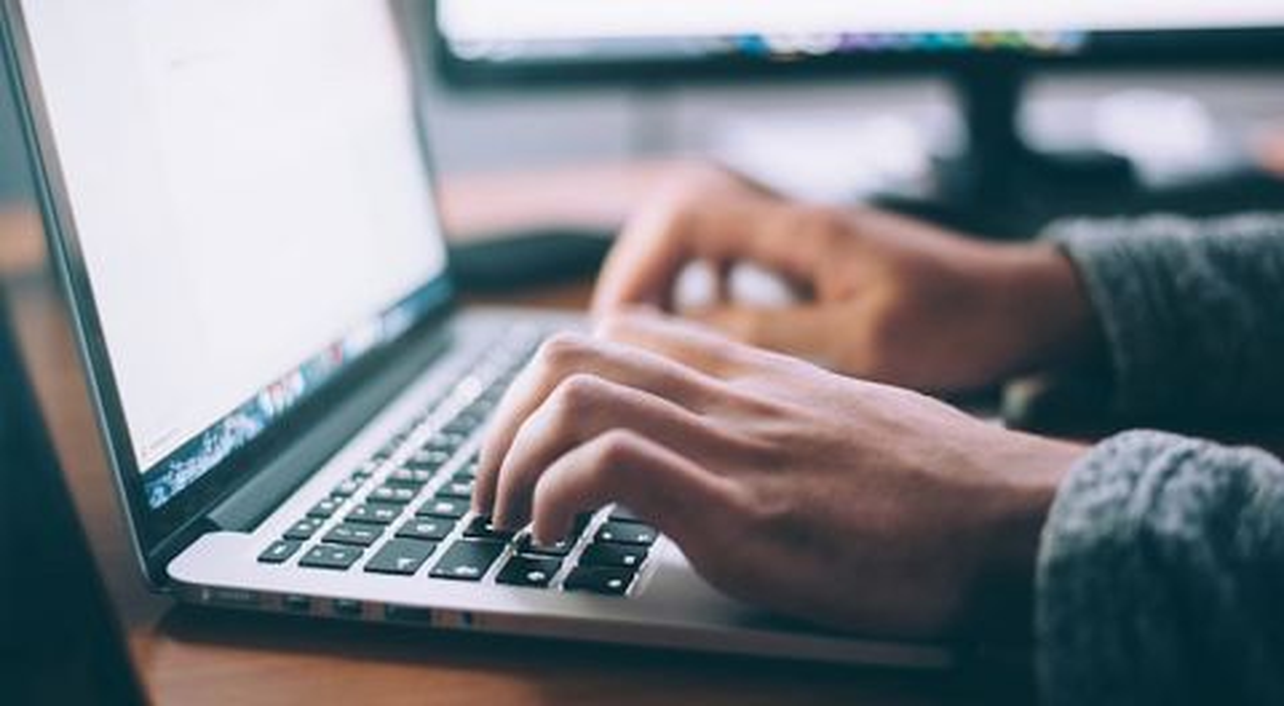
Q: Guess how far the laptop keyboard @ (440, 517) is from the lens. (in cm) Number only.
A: 63.5
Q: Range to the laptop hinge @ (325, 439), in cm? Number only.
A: 70.9
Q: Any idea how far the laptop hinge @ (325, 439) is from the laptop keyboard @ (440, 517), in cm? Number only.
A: 9.0
